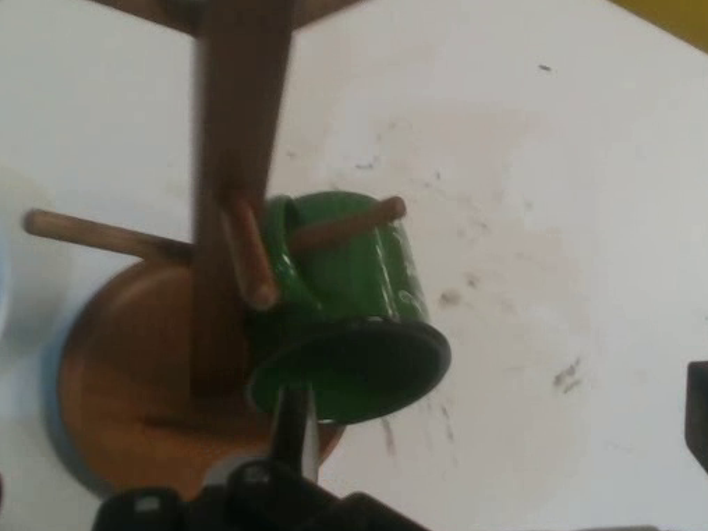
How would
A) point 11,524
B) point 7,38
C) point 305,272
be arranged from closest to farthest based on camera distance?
point 305,272 → point 11,524 → point 7,38

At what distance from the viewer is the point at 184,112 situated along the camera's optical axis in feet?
1.74

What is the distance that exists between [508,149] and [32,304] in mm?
312

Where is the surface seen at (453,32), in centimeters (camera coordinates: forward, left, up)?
(60.9, -7.2, 16.8)

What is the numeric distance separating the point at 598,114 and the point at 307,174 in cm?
21.8

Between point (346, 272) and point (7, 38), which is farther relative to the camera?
point (7, 38)

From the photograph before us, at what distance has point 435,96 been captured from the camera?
575 mm

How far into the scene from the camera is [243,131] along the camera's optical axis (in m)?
0.25

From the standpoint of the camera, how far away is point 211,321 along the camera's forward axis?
0.35 meters

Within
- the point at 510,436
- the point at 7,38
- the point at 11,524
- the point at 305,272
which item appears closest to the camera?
the point at 305,272

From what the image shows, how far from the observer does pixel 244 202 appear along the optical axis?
0.870 ft

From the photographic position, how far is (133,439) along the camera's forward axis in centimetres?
40.4

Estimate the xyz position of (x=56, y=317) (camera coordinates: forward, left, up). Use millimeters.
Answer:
(450, 158, -27)

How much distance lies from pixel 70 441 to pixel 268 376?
11.4 cm

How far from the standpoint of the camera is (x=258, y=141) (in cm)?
25.1

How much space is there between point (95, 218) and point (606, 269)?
12.22 inches

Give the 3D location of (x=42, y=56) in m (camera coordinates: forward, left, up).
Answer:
(0.533, 0.196, 0.132)

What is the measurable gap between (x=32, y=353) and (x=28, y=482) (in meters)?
0.07

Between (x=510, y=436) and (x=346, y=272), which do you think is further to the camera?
(x=510, y=436)

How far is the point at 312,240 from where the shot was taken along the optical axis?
12.71 inches

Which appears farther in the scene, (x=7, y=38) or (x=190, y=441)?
(x=7, y=38)

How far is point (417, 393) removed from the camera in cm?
38.1

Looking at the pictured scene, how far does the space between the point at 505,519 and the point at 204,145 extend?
0.917 feet
